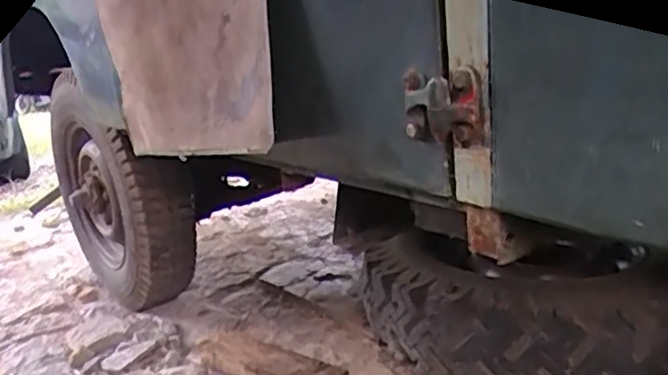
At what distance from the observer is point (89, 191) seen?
1.72 m

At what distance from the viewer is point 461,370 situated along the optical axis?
3.895 feet

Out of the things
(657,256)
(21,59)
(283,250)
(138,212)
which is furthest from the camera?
(283,250)

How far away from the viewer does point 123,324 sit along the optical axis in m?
1.71

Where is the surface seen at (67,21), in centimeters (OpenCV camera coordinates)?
(-56.4, -35.2, 135.2)

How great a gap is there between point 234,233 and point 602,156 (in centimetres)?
196.6

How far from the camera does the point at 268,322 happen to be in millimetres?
1663

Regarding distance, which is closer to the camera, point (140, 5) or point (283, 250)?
point (140, 5)

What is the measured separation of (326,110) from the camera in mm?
717

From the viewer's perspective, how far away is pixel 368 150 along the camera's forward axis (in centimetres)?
68.6

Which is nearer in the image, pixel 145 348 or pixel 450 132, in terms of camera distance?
pixel 450 132

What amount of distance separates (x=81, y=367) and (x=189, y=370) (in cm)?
28.8

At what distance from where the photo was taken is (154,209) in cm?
147.0

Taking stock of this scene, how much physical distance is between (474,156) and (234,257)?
1569mm

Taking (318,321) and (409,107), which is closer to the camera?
(409,107)

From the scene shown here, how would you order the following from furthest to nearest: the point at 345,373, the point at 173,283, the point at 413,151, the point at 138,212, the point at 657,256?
the point at 173,283 > the point at 138,212 > the point at 345,373 > the point at 657,256 > the point at 413,151

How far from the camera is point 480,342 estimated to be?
3.695 feet

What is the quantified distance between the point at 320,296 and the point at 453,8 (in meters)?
1.30

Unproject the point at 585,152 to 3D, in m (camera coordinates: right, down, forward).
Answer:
(0.182, -0.025, 0.462)

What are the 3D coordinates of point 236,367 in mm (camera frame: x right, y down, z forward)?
(-215, 398, 1413)

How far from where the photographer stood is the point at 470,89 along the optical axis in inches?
20.63

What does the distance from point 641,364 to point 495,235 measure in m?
0.63

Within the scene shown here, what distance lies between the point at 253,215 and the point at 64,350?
1.08m
